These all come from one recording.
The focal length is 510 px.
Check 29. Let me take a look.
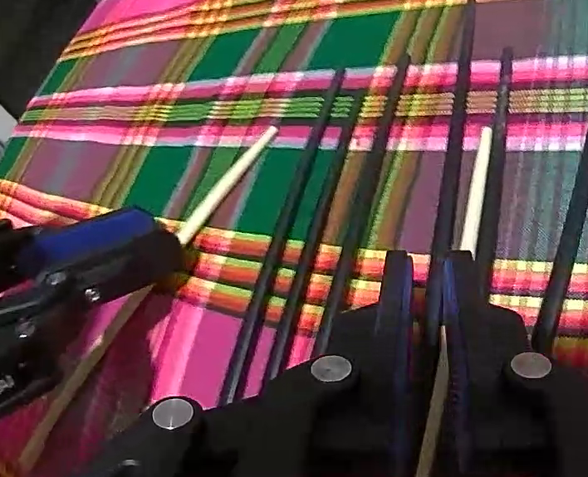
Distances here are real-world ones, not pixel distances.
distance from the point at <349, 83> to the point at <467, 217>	8 cm.
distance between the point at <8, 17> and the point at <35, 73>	80 cm.
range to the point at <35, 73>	247 cm.
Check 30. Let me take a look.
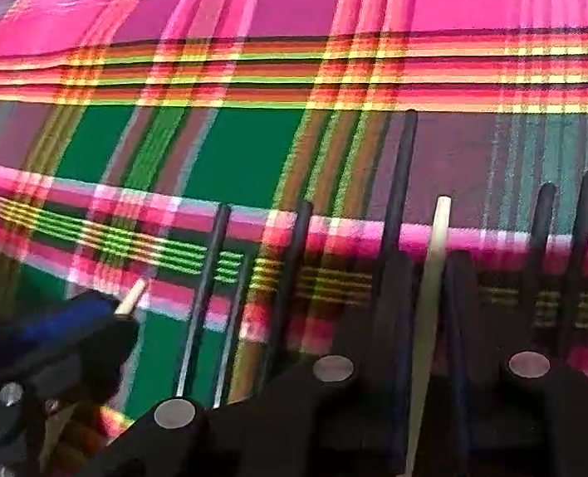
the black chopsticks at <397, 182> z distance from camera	14 cm.
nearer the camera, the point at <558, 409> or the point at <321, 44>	The point at <558, 409>.
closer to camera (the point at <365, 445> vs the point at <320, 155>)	The point at <365, 445>.
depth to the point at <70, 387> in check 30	14 cm.
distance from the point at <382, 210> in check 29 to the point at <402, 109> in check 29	4 cm.
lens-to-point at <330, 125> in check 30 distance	16 cm.
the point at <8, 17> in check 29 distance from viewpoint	280 cm.
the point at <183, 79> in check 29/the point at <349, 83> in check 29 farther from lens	The point at <183, 79> in check 29.
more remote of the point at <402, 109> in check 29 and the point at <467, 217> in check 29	The point at <402, 109> in check 29.
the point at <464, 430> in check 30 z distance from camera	7 cm.
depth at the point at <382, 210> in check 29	16 cm.
